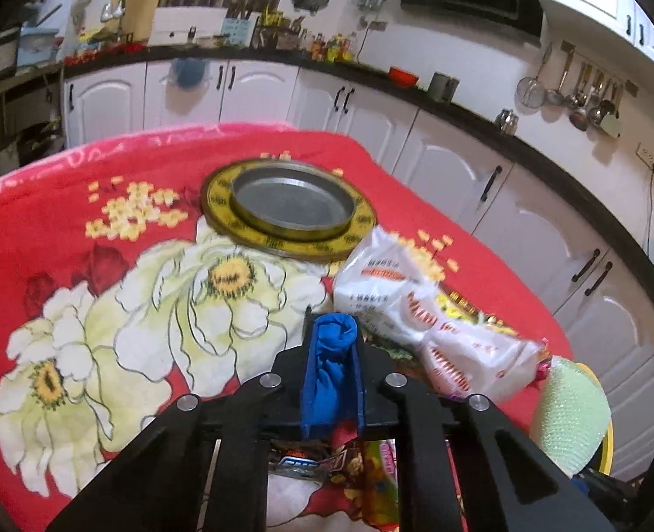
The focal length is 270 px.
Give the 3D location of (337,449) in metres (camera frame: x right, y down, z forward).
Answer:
(0.005, 0.099, 0.120)

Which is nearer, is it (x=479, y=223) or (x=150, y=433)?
(x=150, y=433)

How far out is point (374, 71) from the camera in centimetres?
96.9

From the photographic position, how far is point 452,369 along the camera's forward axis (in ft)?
0.491

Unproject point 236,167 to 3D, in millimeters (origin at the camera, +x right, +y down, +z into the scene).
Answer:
(-112, -121, 305)

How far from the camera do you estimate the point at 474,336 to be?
150 millimetres

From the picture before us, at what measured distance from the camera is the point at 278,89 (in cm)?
123.9

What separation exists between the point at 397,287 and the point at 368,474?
4.50 inches

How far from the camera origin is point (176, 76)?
863 mm

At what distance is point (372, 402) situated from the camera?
0.071 meters

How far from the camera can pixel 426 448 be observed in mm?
49

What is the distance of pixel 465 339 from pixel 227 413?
0.144 m

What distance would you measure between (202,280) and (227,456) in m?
0.148

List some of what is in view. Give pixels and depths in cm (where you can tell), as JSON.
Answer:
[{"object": "round yellow-rimmed tray", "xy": [287, 243], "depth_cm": 23.7}, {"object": "crumpled blue glove", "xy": [330, 368], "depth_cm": 9.9}, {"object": "red flowered blanket", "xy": [69, 214]}, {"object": "white printed plastic bag", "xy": [418, 310], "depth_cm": 16.3}]

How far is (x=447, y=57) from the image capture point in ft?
3.427

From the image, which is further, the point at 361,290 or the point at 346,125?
the point at 346,125

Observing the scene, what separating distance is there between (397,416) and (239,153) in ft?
1.232

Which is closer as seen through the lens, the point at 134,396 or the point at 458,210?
the point at 134,396
